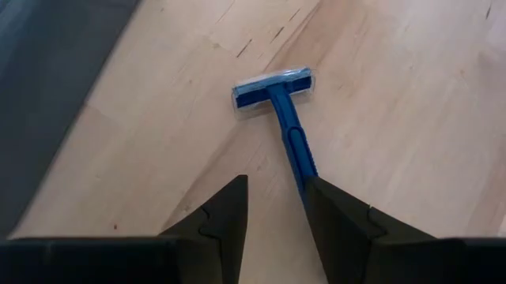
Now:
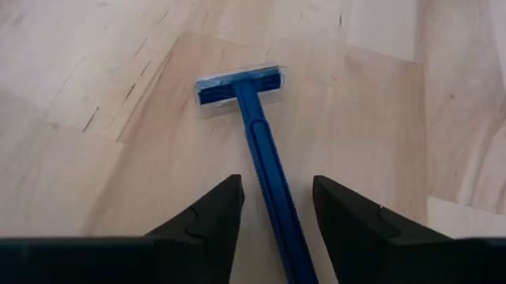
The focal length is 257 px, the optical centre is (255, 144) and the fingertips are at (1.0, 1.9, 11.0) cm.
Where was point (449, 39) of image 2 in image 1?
out of view
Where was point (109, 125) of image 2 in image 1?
[258, 58]
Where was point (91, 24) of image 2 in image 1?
out of view
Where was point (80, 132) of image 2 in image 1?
[234, 57]
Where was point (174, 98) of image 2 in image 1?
[315, 47]
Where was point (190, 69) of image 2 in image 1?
[331, 27]
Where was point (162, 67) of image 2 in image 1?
[309, 17]
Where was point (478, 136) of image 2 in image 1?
out of view
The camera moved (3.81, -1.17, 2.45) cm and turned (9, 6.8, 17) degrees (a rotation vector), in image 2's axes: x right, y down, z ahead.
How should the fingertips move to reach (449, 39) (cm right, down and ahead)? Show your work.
In image 1: out of view, so can't triangulate
Depth by eye ≈ 13.8 cm
Right of the camera ≈ 10.6 cm
Down from the camera ≈ -5.8 cm
Offset = (right, down, depth) - fingertips = (10.6, -5.8, 13.8) - (1.0, 1.9, 11.0) = (9.6, -7.7, 2.8) cm
Is that point where the fingertips would close? no
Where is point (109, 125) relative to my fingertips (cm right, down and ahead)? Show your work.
In image 1: (258, 58)
Lens distortion: small
Without the rotation = (258, 58) rotated by (-9, -6.8, -17) degrees = (209, 107)
Shift in x = 209 - 109 = 100 px
Pixels from centre = 209 - 255 = -46 px
Depth = (focal length · move right - pixels from centre · move ahead) / shift = (257 · 3.81 - (-46) · 2.45) / 100 = (979.17 - (-112.7)) / 100 = 1091.87 / 100 = 10.9 cm
Right of the camera = (x - centre x) · depth / focal length = (109 - 255) · 10.9 / 257 = -6.2 cm
Down from the camera = (y - centre y) · depth / focal length = (125 - 144) · 10.9 / 257 = -0.8 cm
Offset = (right, down, depth) - fingertips = (-6.2, -0.8, 10.9) - (1.0, 1.9, 11.0) = (-7.2, -2.7, -0.1) cm
Is that point where the fingertips would close? no
